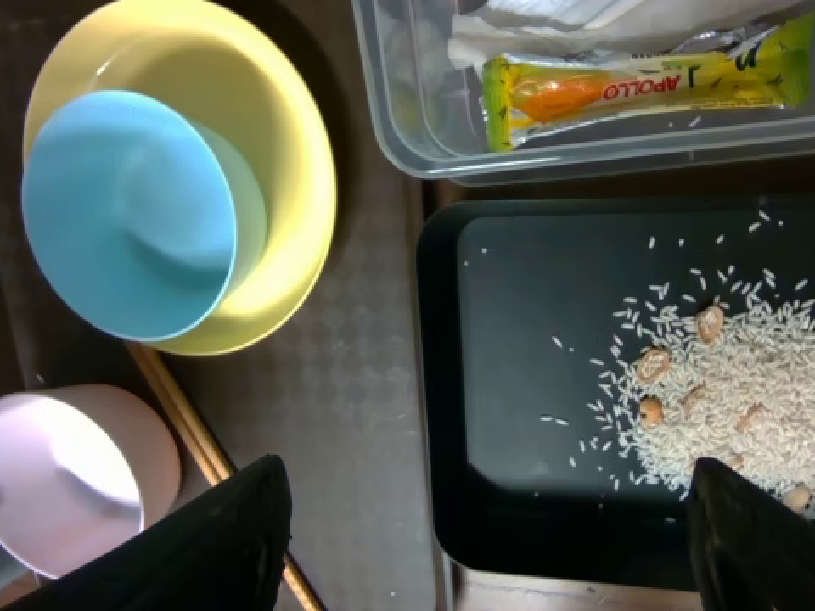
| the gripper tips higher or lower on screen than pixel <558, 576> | higher |
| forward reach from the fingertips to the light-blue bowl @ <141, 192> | 0.23 meters |
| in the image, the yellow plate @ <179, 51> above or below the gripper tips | above |
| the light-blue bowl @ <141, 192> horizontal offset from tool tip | 0.19 meters to the left |
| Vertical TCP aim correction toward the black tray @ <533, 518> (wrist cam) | down |
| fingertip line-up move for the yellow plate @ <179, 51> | 0.16 meters to the left, then 0.07 meters up |
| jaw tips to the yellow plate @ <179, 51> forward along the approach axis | 0.24 meters |
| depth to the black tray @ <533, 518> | 0.31 meters |
